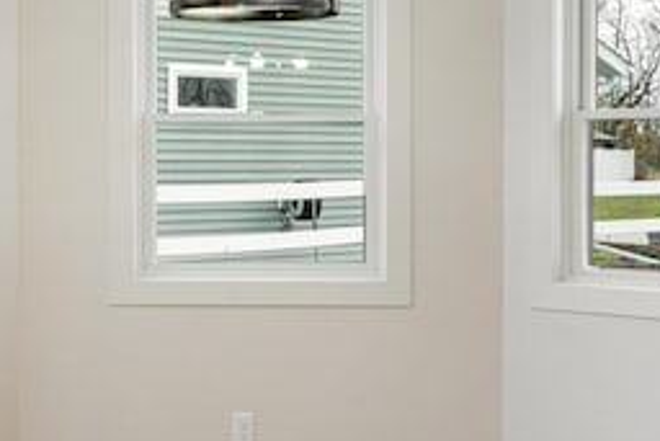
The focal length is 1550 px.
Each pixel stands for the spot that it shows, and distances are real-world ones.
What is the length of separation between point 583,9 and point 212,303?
1.77m

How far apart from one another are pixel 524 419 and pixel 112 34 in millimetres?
2129

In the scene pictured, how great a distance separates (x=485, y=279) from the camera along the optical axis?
5.91 m

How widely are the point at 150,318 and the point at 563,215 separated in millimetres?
1598

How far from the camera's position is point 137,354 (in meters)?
5.89

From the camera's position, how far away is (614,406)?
18.5 ft

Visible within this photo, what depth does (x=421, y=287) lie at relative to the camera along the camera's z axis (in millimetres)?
5906

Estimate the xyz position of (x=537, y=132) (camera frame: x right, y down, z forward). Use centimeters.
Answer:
(76, -32, 579)

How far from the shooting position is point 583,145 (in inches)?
228

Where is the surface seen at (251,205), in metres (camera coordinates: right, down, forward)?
(-0.31, -0.06, 6.02)

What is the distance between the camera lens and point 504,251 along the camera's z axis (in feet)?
19.4

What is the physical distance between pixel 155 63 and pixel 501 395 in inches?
72.3

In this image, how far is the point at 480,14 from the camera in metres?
5.88

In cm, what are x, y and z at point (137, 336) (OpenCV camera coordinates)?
(-74, 44, 589)

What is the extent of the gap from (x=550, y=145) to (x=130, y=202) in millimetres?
1588

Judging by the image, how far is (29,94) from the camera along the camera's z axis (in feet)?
19.1

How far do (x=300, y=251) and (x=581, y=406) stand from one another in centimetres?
121

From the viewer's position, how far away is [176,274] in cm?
594
